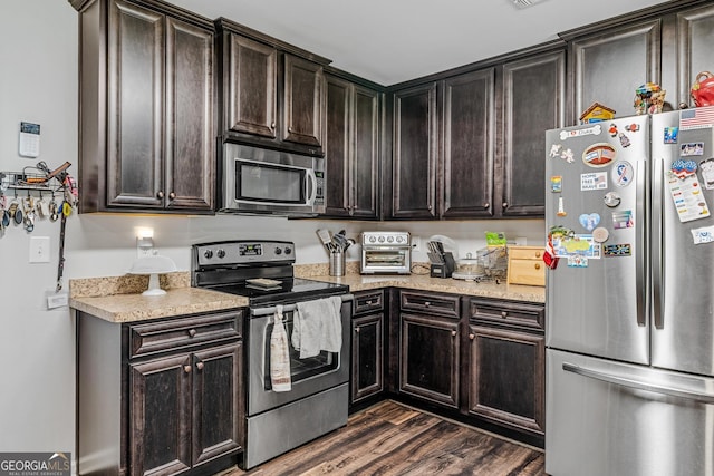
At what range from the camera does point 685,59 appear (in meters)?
2.29

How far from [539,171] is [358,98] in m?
1.48

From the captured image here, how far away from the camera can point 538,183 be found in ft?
9.33

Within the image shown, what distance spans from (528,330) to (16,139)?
282 centimetres

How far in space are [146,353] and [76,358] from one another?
61cm

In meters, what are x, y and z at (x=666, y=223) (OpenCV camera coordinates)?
(1.33, -0.06, 1.92)

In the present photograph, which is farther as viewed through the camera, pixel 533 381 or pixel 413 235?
pixel 413 235

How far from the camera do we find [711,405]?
1817 mm

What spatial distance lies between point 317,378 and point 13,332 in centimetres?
155

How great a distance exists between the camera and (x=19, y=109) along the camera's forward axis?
212 centimetres

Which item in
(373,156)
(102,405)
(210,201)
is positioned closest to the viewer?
(102,405)

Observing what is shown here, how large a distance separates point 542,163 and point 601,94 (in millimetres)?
498

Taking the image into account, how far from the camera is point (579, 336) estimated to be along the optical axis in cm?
218

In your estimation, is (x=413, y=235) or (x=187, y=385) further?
(x=413, y=235)

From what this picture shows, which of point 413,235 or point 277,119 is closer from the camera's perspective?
point 277,119

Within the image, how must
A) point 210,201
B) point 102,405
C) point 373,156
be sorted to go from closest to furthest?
1. point 102,405
2. point 210,201
3. point 373,156

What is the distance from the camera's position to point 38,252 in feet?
7.18

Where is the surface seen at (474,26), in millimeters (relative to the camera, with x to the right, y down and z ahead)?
(684, -1231, 2588)

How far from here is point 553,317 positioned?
7.47 feet

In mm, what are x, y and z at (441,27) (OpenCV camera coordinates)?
(492, -1231, 2602)

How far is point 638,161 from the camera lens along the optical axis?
78.2 inches

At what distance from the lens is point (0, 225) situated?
2062 millimetres

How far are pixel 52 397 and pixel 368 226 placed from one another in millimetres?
2590
